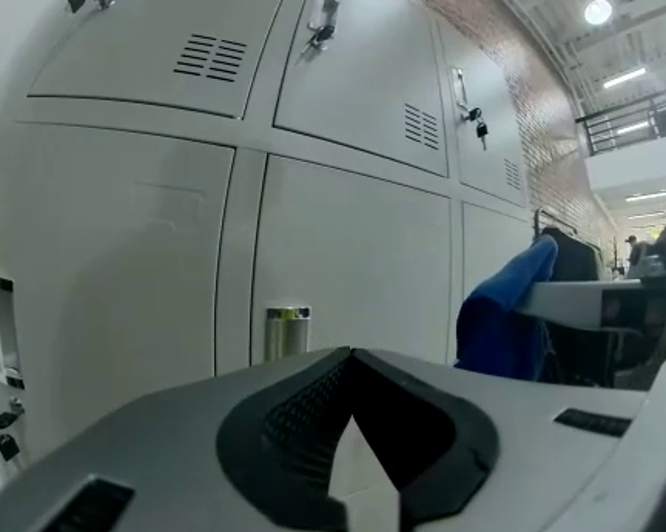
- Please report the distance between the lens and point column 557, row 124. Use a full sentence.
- The distance between the lens and point column 557, row 124 is 184.2 centimetres.
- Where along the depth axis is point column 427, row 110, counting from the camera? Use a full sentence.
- Measured from the camera, point column 427, row 110 is 29.1 centimetres away.
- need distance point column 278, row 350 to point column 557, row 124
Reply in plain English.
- Straight-line distance, point column 278, row 350 to point column 557, row 124: 381.8 centimetres.
